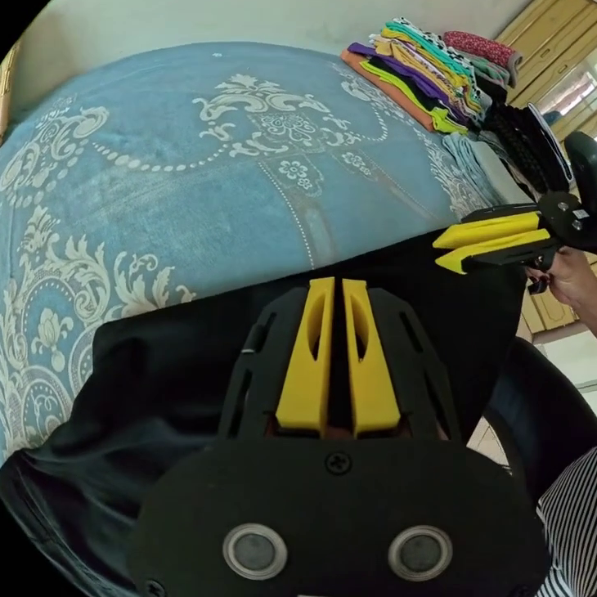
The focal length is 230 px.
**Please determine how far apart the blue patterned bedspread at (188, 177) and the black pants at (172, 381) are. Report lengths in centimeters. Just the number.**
30.4

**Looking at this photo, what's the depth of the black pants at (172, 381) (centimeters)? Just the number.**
21.5

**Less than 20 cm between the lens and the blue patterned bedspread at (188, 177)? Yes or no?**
no

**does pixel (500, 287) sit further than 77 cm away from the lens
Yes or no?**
no

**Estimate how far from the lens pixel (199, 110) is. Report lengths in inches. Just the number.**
15.1

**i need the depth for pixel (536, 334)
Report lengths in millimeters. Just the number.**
1683

